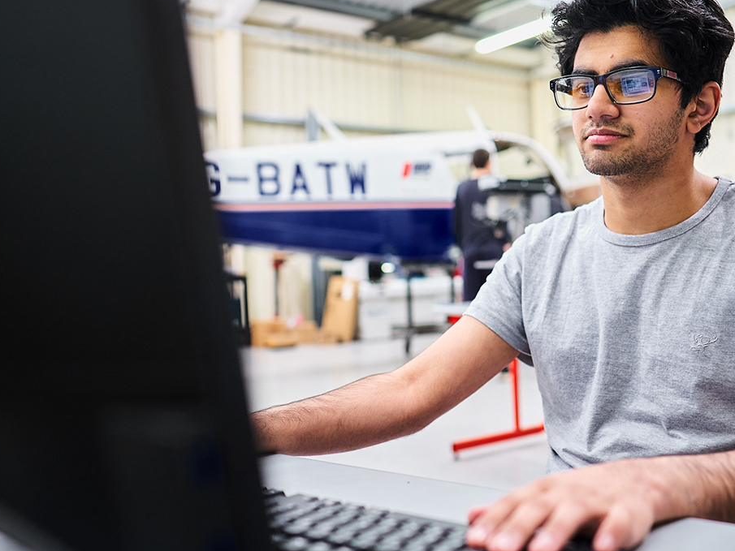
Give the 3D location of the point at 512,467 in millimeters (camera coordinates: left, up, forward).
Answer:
(-660, -869, 3372)

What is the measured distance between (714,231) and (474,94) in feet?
36.0

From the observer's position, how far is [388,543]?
1.57 ft

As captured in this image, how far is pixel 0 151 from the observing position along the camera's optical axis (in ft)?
1.05

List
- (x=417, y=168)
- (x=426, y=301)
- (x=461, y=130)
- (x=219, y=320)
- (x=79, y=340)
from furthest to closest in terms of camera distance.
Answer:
(x=461, y=130) > (x=426, y=301) > (x=417, y=168) > (x=79, y=340) > (x=219, y=320)

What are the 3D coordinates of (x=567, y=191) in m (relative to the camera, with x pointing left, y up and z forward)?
(-1.91, 0.80, 6.89)

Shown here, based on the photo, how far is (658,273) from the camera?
1056 mm

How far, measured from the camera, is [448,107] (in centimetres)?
1129

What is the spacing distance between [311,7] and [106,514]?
9.95 metres

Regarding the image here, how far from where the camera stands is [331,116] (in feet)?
33.6

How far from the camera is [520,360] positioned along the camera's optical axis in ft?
4.03

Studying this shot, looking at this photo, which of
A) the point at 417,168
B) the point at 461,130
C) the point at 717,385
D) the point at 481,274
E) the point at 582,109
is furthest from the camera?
the point at 461,130

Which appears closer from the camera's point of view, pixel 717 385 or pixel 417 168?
pixel 717 385

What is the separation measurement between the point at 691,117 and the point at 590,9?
0.25 m

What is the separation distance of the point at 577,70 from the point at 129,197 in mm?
1074

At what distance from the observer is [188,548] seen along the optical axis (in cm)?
25

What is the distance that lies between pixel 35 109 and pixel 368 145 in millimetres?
6203

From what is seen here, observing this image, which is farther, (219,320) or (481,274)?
(481,274)

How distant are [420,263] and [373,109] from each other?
4364mm

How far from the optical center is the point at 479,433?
3.96m

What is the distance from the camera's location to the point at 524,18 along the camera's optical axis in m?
10.4

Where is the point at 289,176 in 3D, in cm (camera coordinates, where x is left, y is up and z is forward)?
(63, 82, 616)

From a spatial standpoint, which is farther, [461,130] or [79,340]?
[461,130]
